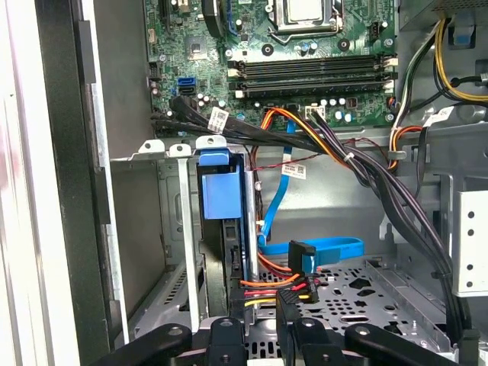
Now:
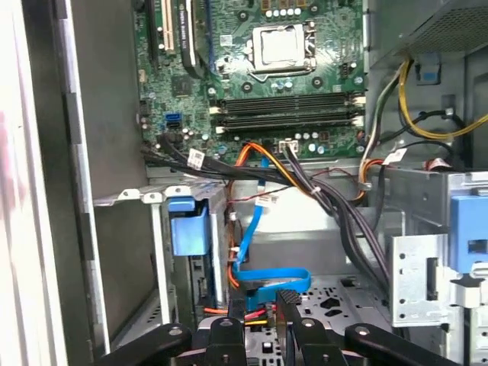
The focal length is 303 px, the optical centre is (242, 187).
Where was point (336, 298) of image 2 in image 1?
[365, 278]
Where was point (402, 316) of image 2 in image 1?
[469, 284]
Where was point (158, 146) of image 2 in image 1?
[169, 113]
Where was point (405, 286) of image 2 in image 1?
[473, 250]
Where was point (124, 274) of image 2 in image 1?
[136, 252]
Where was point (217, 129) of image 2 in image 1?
[237, 93]
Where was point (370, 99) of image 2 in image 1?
[400, 64]
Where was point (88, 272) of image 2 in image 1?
[103, 238]
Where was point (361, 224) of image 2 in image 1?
[403, 192]
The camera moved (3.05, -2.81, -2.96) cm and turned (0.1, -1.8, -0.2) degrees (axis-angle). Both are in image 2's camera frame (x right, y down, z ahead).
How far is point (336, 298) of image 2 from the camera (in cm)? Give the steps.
Same point in image 1: (365, 278)
Lens distortion: small
Corrected for the turn = (365, 278) rotated by (-0.1, 1.8, 0.2) degrees = (376, 280)
Disparity in x = 376 - 336 = 40 px
Pixels from centre = 376 - 242 = 134 px
Depth = (focal length × move right - pixels from centre × move ahead) / disparity = (303 × 3.05 - 134 × (-2.96)) / 40 = (924.15 - (-396.64)) / 40 = 1320.79 / 40 = 33.0 cm
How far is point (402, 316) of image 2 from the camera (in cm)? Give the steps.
Same point in image 1: (469, 284)
Lens distortion: small
Corrected for the turn = (469, 284) rotated by (-0.1, 1.8, 0.2) degrees = (484, 288)
Disparity in x = 484 - 402 = 82 px
Pixels from centre = 484 - 242 = 242 px
Depth = (focal length × move right - pixels from centre × move ahead) / disparity = (303 × 3.05 - 242 × (-2.96)) / 82 = (924.15 - (-716.32)) / 82 = 1640.47 / 82 = 20.0 cm
